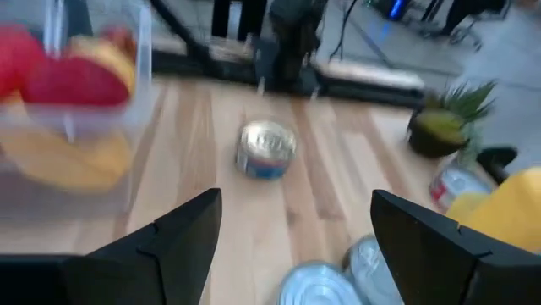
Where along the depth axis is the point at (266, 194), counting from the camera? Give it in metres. 0.362 m
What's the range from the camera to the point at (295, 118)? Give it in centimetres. 49.8 cm
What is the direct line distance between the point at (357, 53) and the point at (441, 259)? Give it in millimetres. 3422 mm
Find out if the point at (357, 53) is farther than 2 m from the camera yes
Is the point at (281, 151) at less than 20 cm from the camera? no
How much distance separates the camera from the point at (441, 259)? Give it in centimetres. 6.8 cm
